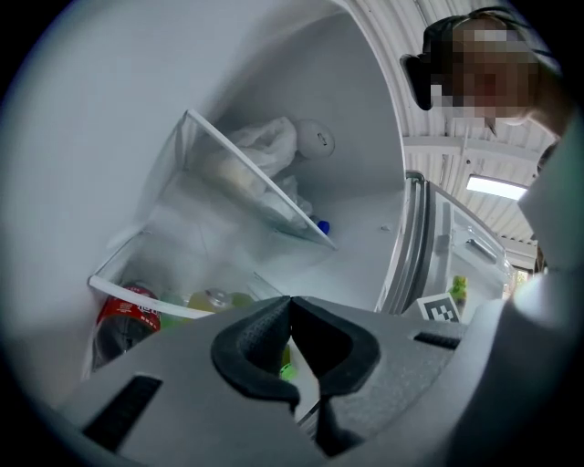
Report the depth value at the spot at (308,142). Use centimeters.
approx. 32.1 cm
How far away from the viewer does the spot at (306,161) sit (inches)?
approx. 16.0 in
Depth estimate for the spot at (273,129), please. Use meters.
approx. 0.259 m
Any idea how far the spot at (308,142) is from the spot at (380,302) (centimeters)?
approx. 42.4 cm
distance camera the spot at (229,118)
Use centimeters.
approx. 28.7 cm
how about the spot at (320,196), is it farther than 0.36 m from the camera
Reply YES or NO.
YES
